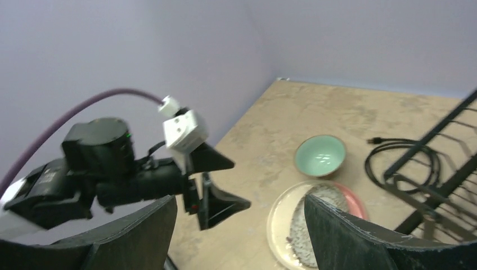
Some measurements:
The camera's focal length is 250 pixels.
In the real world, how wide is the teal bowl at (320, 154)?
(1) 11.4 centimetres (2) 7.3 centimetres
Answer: 1
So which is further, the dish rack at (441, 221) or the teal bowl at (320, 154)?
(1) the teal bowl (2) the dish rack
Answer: 1
